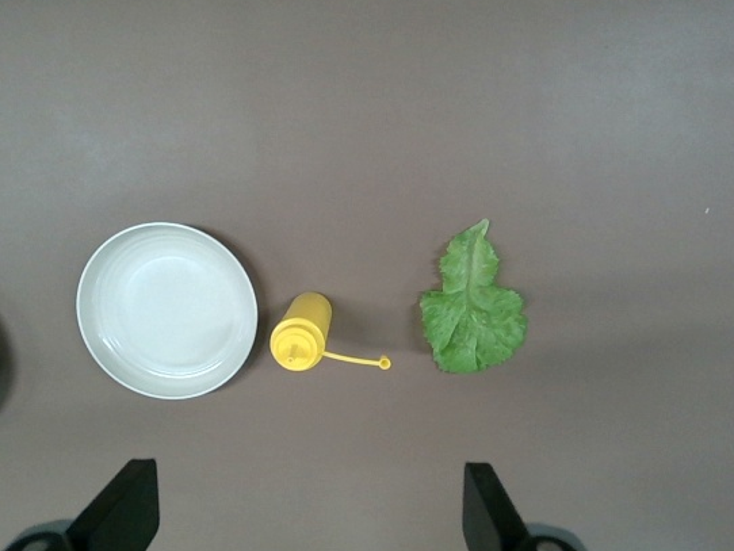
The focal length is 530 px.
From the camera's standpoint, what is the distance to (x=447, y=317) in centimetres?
57.5

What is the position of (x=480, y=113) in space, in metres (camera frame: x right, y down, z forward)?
(0.119, -0.172, 0.561)

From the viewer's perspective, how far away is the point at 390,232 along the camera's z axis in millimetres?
579

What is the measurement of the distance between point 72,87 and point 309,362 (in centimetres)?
39.5

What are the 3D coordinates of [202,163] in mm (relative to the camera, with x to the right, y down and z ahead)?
(-178, -122, 563)

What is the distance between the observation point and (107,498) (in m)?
0.122

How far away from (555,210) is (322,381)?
0.323 metres

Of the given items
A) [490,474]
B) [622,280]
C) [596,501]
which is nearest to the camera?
[490,474]

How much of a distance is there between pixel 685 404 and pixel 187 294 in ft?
1.932

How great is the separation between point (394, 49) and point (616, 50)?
0.759 feet

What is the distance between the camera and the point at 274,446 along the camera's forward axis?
24.23 inches

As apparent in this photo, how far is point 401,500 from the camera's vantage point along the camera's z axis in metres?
0.630

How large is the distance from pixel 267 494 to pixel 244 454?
0.059 m

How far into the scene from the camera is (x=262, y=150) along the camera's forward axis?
562 mm

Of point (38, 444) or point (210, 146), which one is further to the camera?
point (38, 444)

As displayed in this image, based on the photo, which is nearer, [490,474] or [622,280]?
[490,474]

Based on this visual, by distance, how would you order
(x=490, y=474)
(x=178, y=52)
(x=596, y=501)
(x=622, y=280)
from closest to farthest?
(x=490, y=474)
(x=178, y=52)
(x=622, y=280)
(x=596, y=501)

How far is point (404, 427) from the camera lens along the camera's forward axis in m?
0.615

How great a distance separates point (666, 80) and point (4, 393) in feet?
2.692

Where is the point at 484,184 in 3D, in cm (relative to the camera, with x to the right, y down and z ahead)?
(12.6, -9.8, 57.3)

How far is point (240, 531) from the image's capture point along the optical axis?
0.632m

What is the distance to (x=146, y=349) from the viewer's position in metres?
0.587

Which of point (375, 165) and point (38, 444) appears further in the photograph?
point (38, 444)
